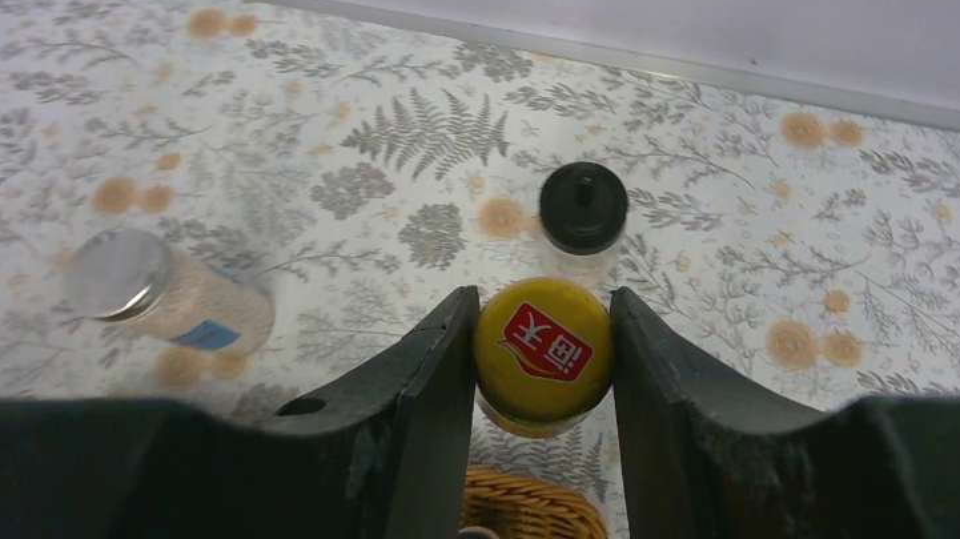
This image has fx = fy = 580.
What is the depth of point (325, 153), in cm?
53.8
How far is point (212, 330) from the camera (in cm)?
40.5
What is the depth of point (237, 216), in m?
0.515
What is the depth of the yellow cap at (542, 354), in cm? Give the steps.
Actual size ≈ 3.0 cm
Opposite edges: (542, 278), (542, 422)
Size in the image = 422 - 278 = 144 px
Distance from the camera = focal length · actual size / size in the image = 580 · 3.0 / 144 = 12.1 cm
